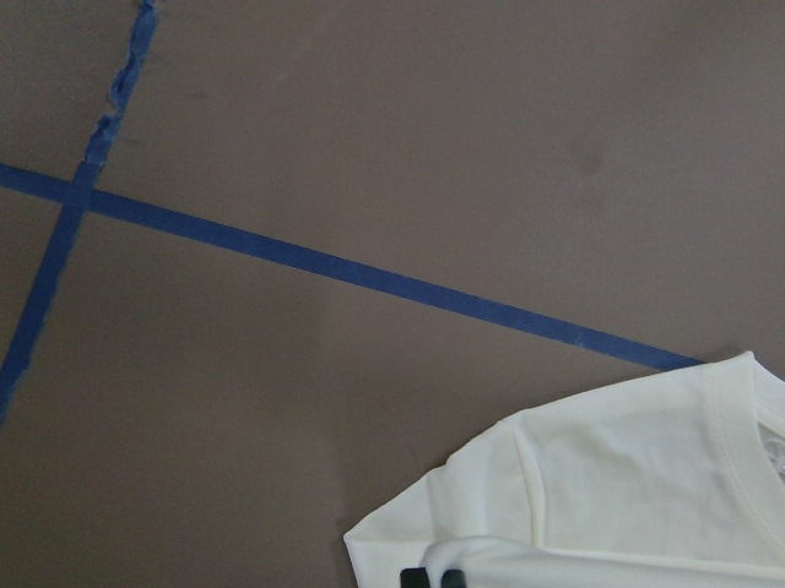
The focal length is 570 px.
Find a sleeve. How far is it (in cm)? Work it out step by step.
Pixel: (470, 496)
Opposite edges: (344, 539), (523, 479)
Span in pixels = √((523 − 344)² + (539 − 479)²) = 189 px
Real span ≈ 8.1 cm
Distance = focal length × real span / span in pixels = 570 × 8.1 / 189 = 24.4 cm
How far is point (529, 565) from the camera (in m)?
0.204
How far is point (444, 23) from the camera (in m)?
0.286
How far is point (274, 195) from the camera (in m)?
0.257
